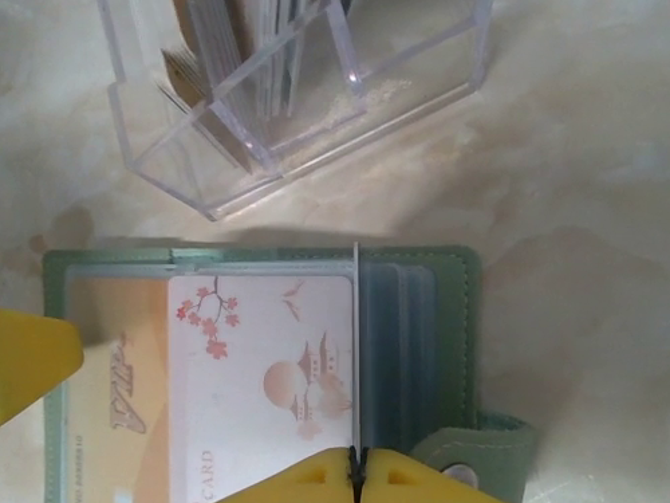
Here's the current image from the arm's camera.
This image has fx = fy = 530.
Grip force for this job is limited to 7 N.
[request] which is nearer, the surface at 79,6 or the surface at 523,22
[reply] surface at 523,22
[request] Depth to the surface at 46,160, please. Give it in centimetres. Just the number.
[reply] 21.8
[request] Which is further off, the orange-yellow plastic credit card at pixel 129,368 or the surface at 607,180?
[reply] orange-yellow plastic credit card at pixel 129,368
[request] Camera distance of the surface at 181,183? Give it in centimetres. Just the number.
[reply] 18.2
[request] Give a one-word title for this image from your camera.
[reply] Cards
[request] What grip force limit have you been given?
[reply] My grip force limit is 7 N.
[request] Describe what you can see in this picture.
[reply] An open green card holder with an orange-yellow card and a pale card with a blossom design lies on a marbled surface, near a clear plastic holder with cards in it and the yellow tips of my gripper.
